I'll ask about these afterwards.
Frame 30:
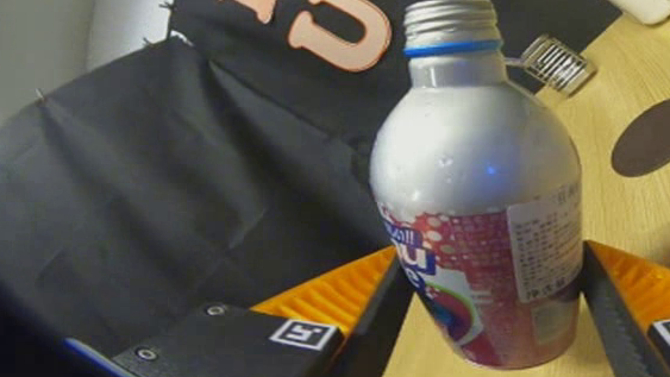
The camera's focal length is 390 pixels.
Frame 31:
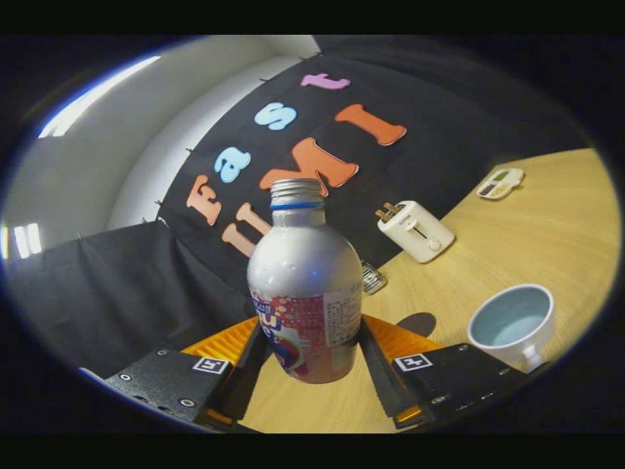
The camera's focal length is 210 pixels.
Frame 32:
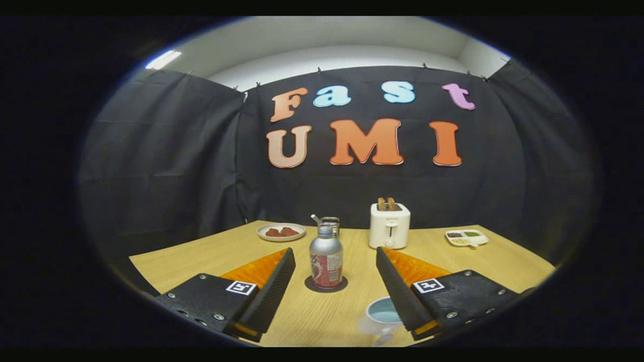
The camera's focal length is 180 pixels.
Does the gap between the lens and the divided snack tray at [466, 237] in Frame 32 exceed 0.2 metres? yes
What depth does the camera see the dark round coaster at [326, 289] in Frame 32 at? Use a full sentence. The z-distance from the camera to the dark round coaster at [326, 289] in Frame 32 is 0.341 metres.
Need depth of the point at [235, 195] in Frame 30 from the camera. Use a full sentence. The estimated depth of the point at [235, 195] in Frame 30 from the camera is 1.266 metres.
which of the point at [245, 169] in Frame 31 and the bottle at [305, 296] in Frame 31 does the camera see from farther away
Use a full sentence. Between the point at [245, 169] in Frame 31 and the bottle at [305, 296] in Frame 31, the greater distance from the camera belongs to the point at [245, 169] in Frame 31.
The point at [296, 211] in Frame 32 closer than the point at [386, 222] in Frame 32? no
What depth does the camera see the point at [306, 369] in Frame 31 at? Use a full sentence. The estimated depth of the point at [306, 369] in Frame 31 from the camera is 0.109 metres.
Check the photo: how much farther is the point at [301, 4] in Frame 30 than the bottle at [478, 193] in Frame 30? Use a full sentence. Relative to the bottle at [478, 193] in Frame 30, the point at [301, 4] in Frame 30 is further back by 0.984 metres.
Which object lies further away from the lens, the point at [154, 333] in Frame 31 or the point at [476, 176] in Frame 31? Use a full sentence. Of the point at [154, 333] in Frame 31 and the point at [476, 176] in Frame 31, the more remote from the camera is the point at [154, 333] in Frame 31.
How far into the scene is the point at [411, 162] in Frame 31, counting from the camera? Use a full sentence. From the lens, the point at [411, 162] in Frame 31 is about 0.743 metres away.
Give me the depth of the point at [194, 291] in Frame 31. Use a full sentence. The estimated depth of the point at [194, 291] in Frame 31 from the camera is 1.145 metres.
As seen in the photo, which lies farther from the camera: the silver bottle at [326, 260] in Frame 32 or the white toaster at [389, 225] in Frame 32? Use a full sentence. Comparing how far the silver bottle at [326, 260] in Frame 32 and the white toaster at [389, 225] in Frame 32 are from the camera, the farther is the white toaster.
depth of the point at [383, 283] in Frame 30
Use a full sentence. Seen from the camera, the point at [383, 283] in Frame 30 lies at a depth of 0.123 metres.
